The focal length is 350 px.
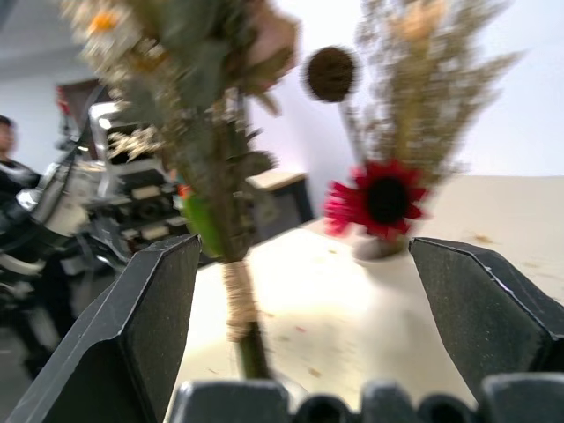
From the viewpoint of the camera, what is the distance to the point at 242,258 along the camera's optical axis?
0.575 feet

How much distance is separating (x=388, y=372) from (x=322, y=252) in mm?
321

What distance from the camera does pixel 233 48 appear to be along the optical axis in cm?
14.0

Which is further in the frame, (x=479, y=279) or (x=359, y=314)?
(x=359, y=314)

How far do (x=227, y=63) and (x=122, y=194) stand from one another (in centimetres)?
18.6

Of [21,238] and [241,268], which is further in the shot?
[21,238]

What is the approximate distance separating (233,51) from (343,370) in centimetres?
29.9

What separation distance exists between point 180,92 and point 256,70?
0.034 meters

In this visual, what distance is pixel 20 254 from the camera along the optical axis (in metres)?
0.338

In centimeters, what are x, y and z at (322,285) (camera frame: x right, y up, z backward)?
(6.6, -10.9, -50.9)

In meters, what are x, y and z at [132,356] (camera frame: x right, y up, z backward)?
(-0.025, -0.026, -0.061)

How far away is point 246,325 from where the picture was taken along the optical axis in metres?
0.179

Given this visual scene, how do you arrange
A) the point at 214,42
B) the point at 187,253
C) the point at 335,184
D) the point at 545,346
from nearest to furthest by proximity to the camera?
the point at 545,346 → the point at 187,253 → the point at 214,42 → the point at 335,184

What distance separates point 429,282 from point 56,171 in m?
0.340

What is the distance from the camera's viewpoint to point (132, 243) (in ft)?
0.943

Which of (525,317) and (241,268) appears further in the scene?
(241,268)

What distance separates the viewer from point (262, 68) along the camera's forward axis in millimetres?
150

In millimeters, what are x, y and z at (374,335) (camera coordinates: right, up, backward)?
(102, -132, -368)

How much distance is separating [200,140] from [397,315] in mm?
331

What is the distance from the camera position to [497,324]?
0.223 ft

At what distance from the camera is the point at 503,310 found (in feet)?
0.218

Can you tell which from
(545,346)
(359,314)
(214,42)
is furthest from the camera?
(359,314)

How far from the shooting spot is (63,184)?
323mm
